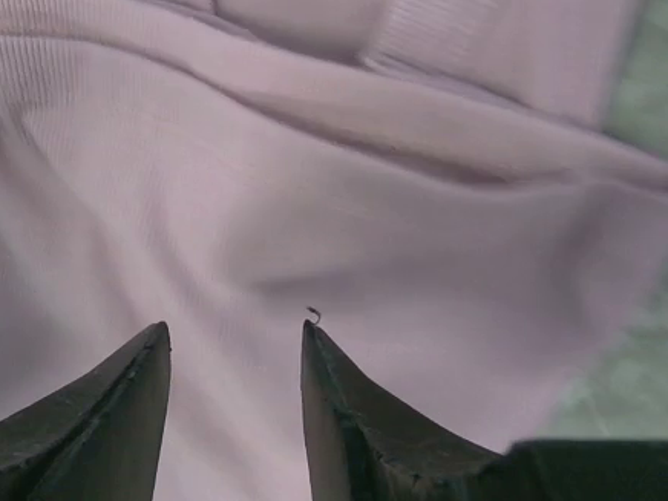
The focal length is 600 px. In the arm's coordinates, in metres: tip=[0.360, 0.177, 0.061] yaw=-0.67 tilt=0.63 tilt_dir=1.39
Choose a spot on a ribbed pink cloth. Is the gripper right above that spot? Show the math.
Ribbed pink cloth: at (175, 167)
Going straight down, the gripper lands at: (285, 280)
Gap right in the image ~ -0.036 m
Gap up in the image ~ 0.033 m
Image right, in the arm's axes = (cos(yaw), sin(yaw)) = (cos(-0.67), sin(-0.67)) = (0.784, -0.621)
Image up, in the arm's axes = (-sin(yaw), cos(yaw)) = (0.621, 0.784)
Move = gap right * image right + gap up * image up = -0.036 * (0.784, -0.621) + 0.033 * (0.621, 0.784) = (-0.008, 0.048) m
Goal = tip + move = (0.360, 0.177) + (-0.008, 0.048) = (0.352, 0.225) m
Length of the move = sqrt((-0.008)**2 + 0.048**2) = 0.049 m
Lined up (within 0.02 m)? 0.049 >= 0.02, so no
